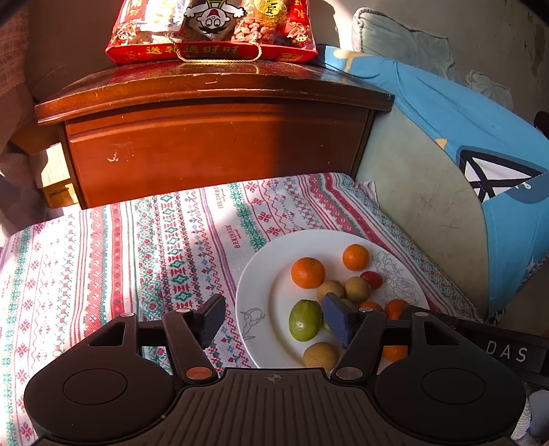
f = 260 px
Next, the distance between the red snack bag near (x=213, y=31) and pixel (x=466, y=219). (Unit: mm)
=> 496
Which has the larger depth value, the striped embroidered cloth near (x=102, y=260) or the red snack bag near (x=213, y=31)?
=> red snack bag
camera-to-dark wooden cabinet near (x=213, y=137) minus camera-to-white plate near (x=260, y=284) in mm?
=> 60
Range to pixel (x=330, y=122) in mm?
=> 342
I want to know how far the white plate near (x=260, y=284) is from the striped embroidered cloth near (x=102, y=260). (Unit: mm)
=> 181
which one closer to camera, pixel (x=381, y=125) or the green fruit near (x=305, y=324)?
=> green fruit near (x=305, y=324)
What's the length of the vector from the dark wooden cabinet near (x=213, y=137) to the grey-green cushion near (x=400, y=47) in mm?
=> 550
What's the spatial distance between the green fruit near (x=305, y=324) and pixel (x=203, y=245) in mm?
=> 140
